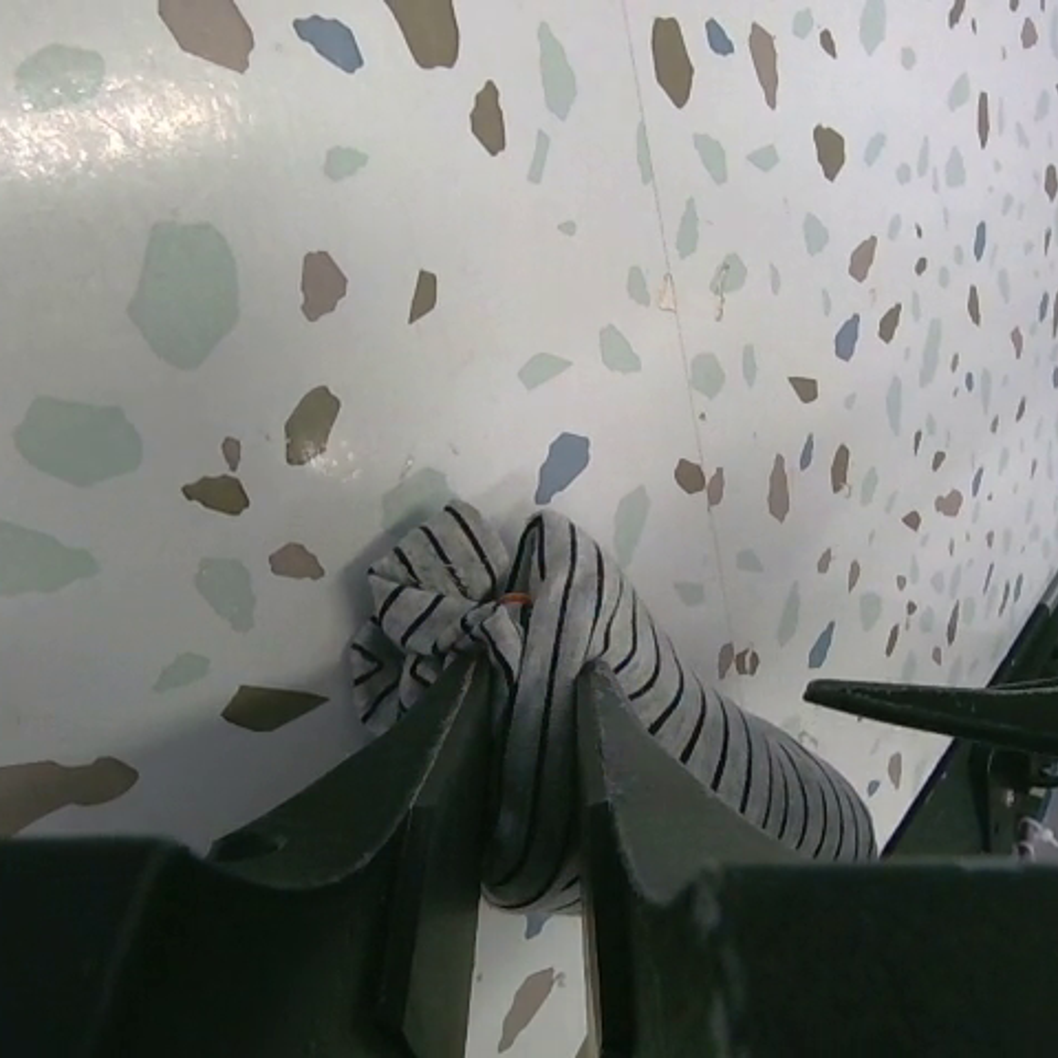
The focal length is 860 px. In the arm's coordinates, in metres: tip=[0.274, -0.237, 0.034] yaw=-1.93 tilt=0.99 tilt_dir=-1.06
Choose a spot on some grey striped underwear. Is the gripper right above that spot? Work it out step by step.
Grey striped underwear: at (545, 611)
Going straight down, the gripper lands at: (436, 645)
Gap right in the image ~ 0.003 m
Gap up in the image ~ 0.012 m
Image right, in the arm's axes = (cos(yaw), sin(yaw)) = (cos(-1.93), sin(-1.93)) = (-0.352, -0.936)
Image up, in the arm's axes = (-sin(yaw), cos(yaw)) = (0.936, -0.352)
Move = gap right * image right + gap up * image up = 0.003 * (-0.352, -0.936) + 0.012 * (0.936, -0.352) = (0.010, -0.007) m
Target = tip + move = (0.274, -0.237) + (0.010, -0.007) = (0.284, -0.244) m
Distance to move = sqrt(0.010**2 + (-0.007)**2) = 0.012 m
Lined up (within 0.02 m)? 0.012 < 0.02, so yes
